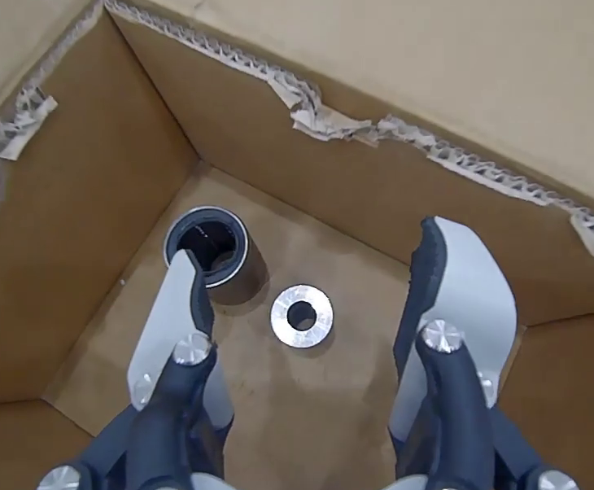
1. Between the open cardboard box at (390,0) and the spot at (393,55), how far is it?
Approximately 23 mm
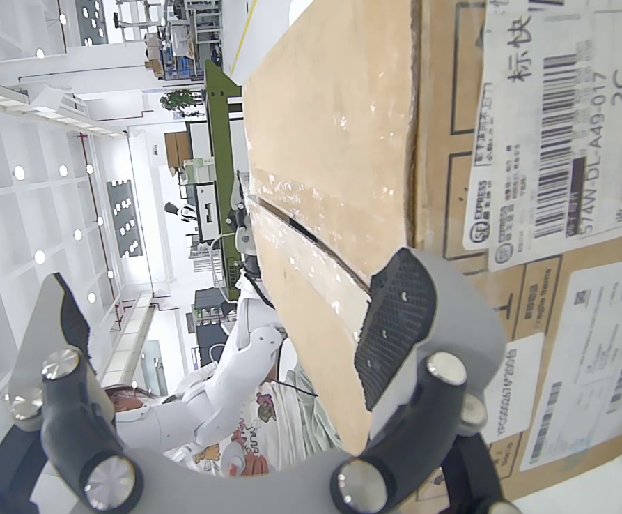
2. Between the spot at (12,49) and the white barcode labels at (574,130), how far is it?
Approximately 7070 mm
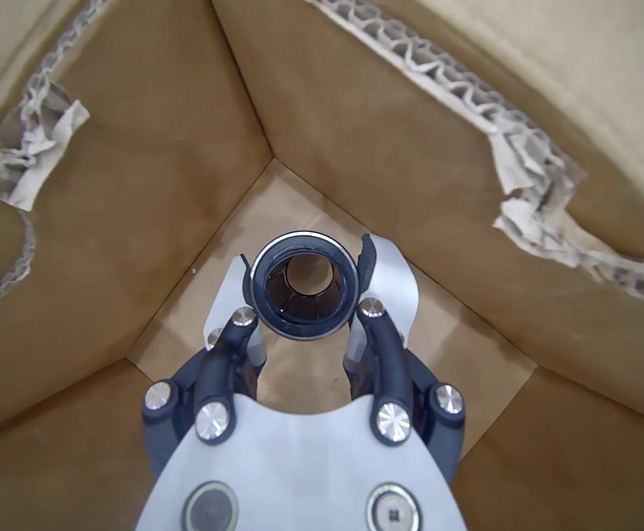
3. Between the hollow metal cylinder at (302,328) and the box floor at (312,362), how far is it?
Approximately 114 mm
